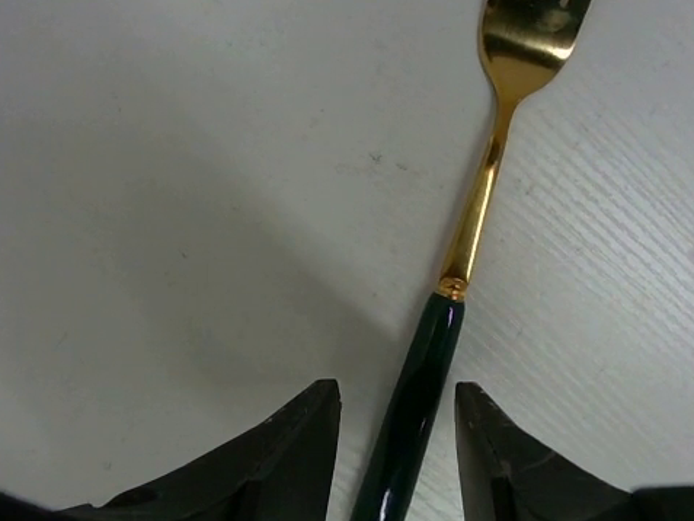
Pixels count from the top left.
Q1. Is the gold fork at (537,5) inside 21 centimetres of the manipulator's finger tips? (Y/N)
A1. Y

